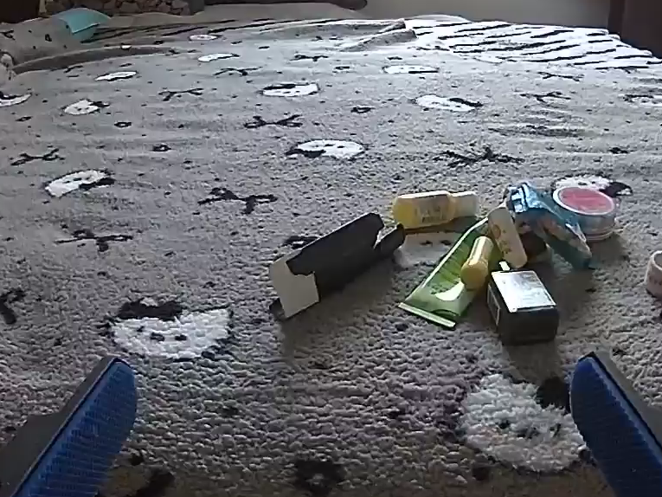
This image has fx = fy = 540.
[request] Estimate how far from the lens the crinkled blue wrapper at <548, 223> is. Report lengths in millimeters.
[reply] I'd estimate 420 millimeters.
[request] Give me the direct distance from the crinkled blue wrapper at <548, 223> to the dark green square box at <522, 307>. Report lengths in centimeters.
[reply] About 9.9 centimeters.
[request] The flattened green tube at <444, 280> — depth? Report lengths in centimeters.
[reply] About 41.5 centimeters.
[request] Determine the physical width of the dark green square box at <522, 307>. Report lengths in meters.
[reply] Approximately 0.048 meters.
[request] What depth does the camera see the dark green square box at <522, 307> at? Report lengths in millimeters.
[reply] Roughly 350 millimeters from the viewpoint.
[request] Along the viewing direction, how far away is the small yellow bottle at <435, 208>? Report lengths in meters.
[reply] 0.486 meters.
